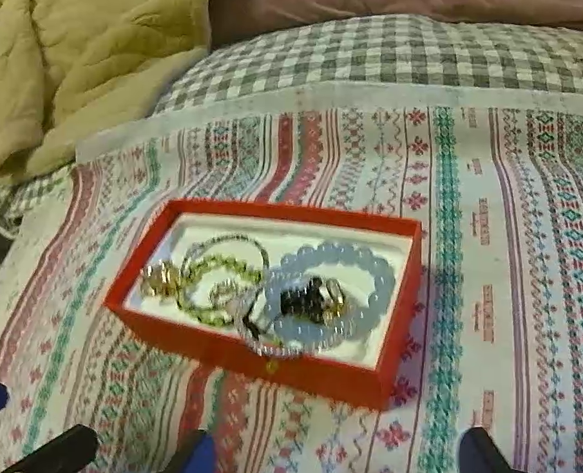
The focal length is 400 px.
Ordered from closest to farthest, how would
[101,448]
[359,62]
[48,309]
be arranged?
[101,448], [48,309], [359,62]

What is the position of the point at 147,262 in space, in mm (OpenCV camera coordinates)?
(-99, 14, 262)

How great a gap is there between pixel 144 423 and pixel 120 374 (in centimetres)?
4.3

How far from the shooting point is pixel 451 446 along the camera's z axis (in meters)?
0.16

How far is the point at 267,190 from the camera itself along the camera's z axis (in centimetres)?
34.3

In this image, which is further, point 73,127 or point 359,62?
point 73,127

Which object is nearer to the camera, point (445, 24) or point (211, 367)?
point (211, 367)

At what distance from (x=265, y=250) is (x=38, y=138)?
21.94 inches

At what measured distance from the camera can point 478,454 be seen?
79 mm

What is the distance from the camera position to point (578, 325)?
18.3 centimetres

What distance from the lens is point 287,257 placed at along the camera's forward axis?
9.05 inches

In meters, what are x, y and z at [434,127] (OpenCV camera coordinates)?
(0.120, -0.101, 0.325)

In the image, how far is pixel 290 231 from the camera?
24.7cm

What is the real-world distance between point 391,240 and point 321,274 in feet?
0.14

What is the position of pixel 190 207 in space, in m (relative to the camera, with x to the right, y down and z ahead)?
(-0.071, -0.022, 0.277)

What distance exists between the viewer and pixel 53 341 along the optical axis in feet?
1.00

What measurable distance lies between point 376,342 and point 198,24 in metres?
0.56

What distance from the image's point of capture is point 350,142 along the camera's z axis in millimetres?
355

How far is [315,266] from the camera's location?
224mm

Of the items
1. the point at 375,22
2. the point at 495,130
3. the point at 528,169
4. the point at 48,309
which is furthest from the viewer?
the point at 375,22

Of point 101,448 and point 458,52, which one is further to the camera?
point 458,52

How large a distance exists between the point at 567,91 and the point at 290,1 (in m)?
0.41

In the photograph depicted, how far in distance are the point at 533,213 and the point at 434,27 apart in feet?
1.08
